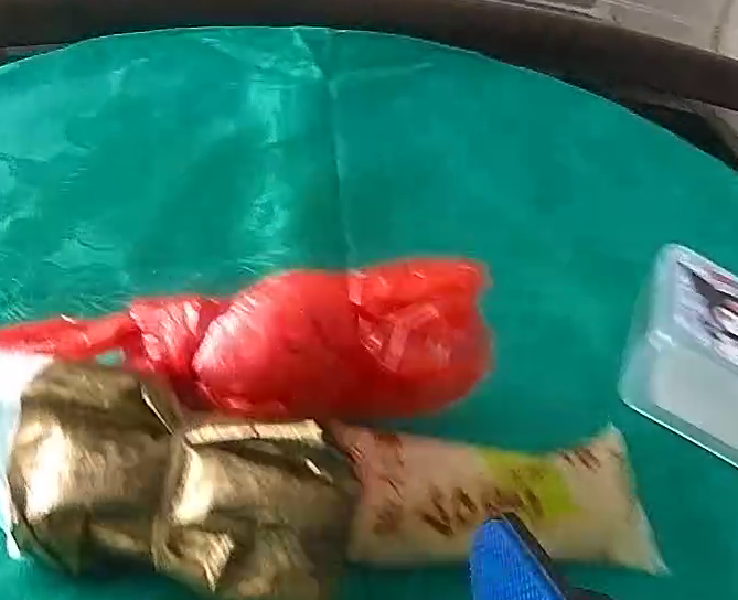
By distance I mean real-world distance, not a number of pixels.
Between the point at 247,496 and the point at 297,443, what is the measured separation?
0.56 inches

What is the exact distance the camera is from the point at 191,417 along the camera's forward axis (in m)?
0.137

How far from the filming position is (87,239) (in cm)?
21.7

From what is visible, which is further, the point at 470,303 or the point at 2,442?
the point at 470,303

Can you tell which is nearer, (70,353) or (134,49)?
(70,353)

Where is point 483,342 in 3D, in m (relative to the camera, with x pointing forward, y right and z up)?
(0.158, 0.027, -0.010)

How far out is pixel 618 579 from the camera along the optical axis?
6.47 inches

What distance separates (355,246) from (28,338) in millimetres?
122

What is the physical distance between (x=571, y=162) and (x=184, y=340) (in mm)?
234

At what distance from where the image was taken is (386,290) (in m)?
0.151

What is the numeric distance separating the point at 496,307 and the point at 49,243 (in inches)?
6.11

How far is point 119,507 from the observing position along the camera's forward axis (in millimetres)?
123

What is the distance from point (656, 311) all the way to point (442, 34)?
242mm

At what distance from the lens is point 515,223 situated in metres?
0.269

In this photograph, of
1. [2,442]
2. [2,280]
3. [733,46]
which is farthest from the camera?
[733,46]

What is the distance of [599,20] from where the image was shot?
0.413 metres

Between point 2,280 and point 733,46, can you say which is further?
point 733,46

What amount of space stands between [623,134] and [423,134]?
0.132m

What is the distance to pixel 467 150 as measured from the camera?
302 millimetres

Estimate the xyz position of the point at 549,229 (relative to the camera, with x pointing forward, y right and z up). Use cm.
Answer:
(27.1, 7.5, 2.9)

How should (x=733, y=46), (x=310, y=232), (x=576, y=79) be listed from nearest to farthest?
(x=310, y=232), (x=576, y=79), (x=733, y=46)

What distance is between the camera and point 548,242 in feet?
0.868

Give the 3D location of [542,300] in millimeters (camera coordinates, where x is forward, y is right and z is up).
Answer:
(239, 63, 0)
